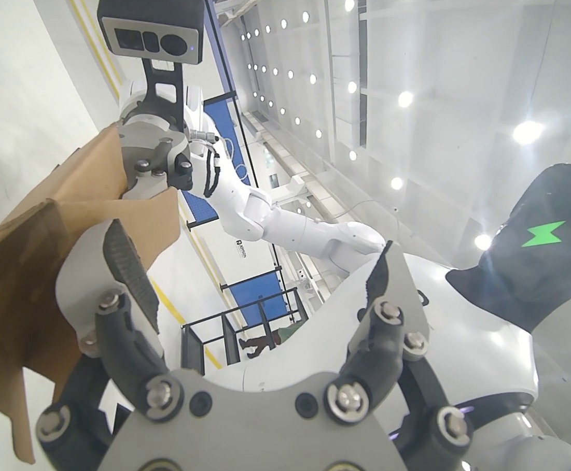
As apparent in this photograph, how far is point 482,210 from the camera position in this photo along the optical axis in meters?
3.488

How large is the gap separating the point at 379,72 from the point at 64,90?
4.590 meters

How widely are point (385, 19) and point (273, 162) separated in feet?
11.063

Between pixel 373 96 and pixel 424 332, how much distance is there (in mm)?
4927

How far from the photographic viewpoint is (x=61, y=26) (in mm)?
1488

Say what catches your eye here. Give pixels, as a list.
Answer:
- carton (11, 284)

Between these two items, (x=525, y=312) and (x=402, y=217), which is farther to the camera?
(x=402, y=217)

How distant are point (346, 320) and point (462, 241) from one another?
14.154ft

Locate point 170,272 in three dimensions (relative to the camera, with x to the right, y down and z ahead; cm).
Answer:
(-110.7, 36.2, 228.5)

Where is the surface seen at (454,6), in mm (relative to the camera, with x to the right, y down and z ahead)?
(1898, -2548, 2684)

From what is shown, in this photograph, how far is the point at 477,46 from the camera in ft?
8.884

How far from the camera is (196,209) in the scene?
133.70 inches

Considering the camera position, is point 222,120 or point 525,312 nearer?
point 525,312

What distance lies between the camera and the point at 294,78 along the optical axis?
570.8 centimetres

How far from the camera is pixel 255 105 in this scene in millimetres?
6142

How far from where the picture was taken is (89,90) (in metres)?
1.708

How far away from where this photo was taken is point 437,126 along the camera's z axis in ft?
11.521

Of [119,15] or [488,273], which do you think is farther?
[488,273]
